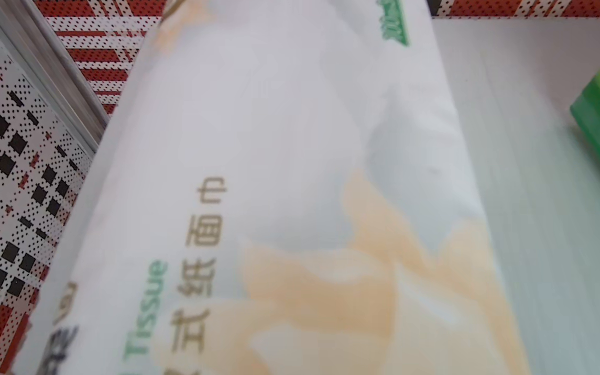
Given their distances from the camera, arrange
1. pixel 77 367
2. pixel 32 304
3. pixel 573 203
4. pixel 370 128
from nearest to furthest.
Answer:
pixel 77 367, pixel 370 128, pixel 573 203, pixel 32 304

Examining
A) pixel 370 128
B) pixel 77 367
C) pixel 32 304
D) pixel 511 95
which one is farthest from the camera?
pixel 32 304

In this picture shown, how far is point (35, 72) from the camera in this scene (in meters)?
0.421

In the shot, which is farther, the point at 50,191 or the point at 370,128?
the point at 50,191

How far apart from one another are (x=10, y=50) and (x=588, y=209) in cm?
54.1

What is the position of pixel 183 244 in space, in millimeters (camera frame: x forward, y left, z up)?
(73, 25, -11)

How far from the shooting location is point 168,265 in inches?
2.74

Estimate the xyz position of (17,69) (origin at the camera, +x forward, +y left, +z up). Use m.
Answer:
(0.411, 0.357, 0.139)

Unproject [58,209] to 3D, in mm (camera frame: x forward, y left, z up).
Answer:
(505, 365, -30)

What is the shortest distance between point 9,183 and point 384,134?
50.3 cm

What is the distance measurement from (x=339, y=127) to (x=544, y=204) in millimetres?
94

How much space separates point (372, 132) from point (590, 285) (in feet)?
0.303

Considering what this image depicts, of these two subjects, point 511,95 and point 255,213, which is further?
point 511,95

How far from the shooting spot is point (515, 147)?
0.497 ft

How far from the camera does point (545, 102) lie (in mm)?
164

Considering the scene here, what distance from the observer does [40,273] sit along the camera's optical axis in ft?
1.573

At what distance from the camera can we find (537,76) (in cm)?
17.2

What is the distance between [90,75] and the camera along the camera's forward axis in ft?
1.585

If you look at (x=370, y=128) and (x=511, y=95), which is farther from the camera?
(x=511, y=95)

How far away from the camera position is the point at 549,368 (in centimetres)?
11.1

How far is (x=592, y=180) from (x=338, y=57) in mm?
111

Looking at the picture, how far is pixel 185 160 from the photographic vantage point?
0.087m
